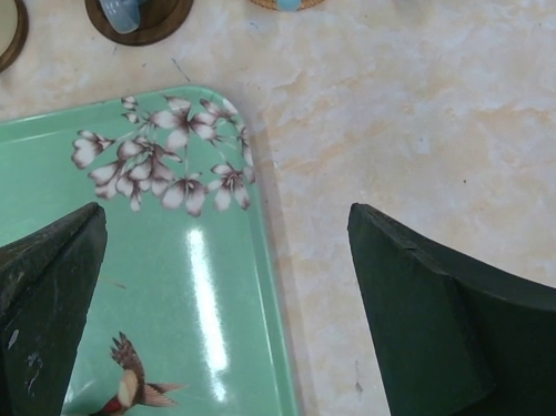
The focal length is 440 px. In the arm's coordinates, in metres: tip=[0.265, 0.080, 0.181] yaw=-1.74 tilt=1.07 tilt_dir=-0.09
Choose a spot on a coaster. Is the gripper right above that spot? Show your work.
Coaster: pixel (164, 12)
Spot straight below the gripper: (261, 229)
Gap right in the image ≈ -0.075 m
Gap up in the image ≈ 0.165 m
Image right, in the arm's axes = (cos(yaw), sin(yaw)) = (cos(-1.74), sin(-1.74)) = (-0.168, -0.986)
Image up, in the arm's axes = (-sin(yaw), cos(yaw)) = (0.986, -0.168)
Move = gap right * image right + gap up * image up = -0.075 * (-0.168, -0.986) + 0.165 * (0.986, -0.168) = (0.175, 0.046) m
New position = tip + move = (0.265, 0.080) + (0.175, 0.046) = (0.440, 0.126) m
Length of the move = sqrt(0.175^2 + 0.046^2) = 0.181 m
Lined up (within 0.02 m)? 0.181 >= 0.02, so no
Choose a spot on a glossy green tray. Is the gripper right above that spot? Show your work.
Glossy green tray: pixel (162, 156)
Spot straight below the gripper: (261, 229)
Gap right in the image ≈ -0.074 m
Gap up in the image ≈ 0.052 m
Image right, in the arm's axes = (cos(yaw), sin(yaw)) = (cos(-1.74), sin(-1.74)) = (-0.168, -0.986)
Image up, in the arm's axes = (-sin(yaw), cos(yaw)) = (0.986, -0.168)
Move = gap right * image right + gap up * image up = -0.074 * (-0.168, -0.986) + 0.052 * (0.986, -0.168) = (0.064, 0.064) m
New position = tip + move = (0.265, 0.080) + (0.064, 0.064) = (0.329, 0.144) m
Length of the move = sqrt(0.064^2 + 0.064^2) = 0.091 m
Lined up (within 0.02 m)? 0.091 >= 0.02, so no
